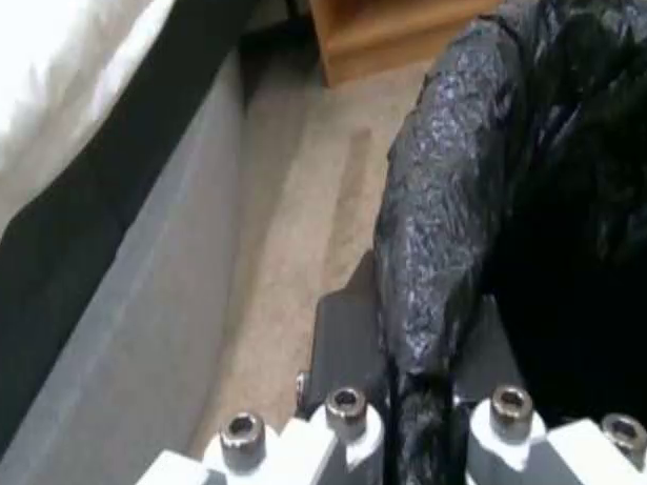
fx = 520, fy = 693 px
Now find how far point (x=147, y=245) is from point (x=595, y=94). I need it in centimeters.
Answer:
51.3 centimeters
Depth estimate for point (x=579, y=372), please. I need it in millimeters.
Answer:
195 millimeters
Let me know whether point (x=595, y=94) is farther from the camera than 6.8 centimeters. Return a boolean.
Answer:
true
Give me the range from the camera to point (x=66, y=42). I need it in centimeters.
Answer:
43.5 centimeters
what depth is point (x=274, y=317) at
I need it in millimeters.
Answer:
724 millimeters
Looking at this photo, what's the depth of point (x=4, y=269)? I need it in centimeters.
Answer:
41.9 centimeters
